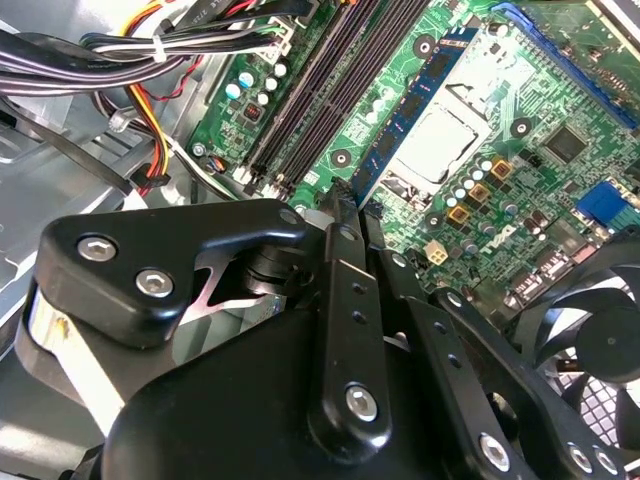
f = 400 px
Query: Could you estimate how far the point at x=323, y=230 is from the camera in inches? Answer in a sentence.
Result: The distance between the camera and the point at x=323, y=230 comes out to 5.0 in.
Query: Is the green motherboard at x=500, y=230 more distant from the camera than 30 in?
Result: Nope
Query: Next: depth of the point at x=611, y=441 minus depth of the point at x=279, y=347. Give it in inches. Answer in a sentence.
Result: With the point at x=279, y=347 set to zero depth, the point at x=611, y=441 sits at 3.6 in.
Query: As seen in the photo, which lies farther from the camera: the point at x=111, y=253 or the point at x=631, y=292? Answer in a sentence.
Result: Measured from the camera, the farther of the point at x=111, y=253 and the point at x=631, y=292 is the point at x=631, y=292.
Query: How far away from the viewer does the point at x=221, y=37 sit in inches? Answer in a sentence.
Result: The z-distance from the camera to the point at x=221, y=37 is 6.1 in.
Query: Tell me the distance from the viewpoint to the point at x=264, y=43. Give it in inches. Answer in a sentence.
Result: The point at x=264, y=43 has a depth from the camera of 6.9 in.
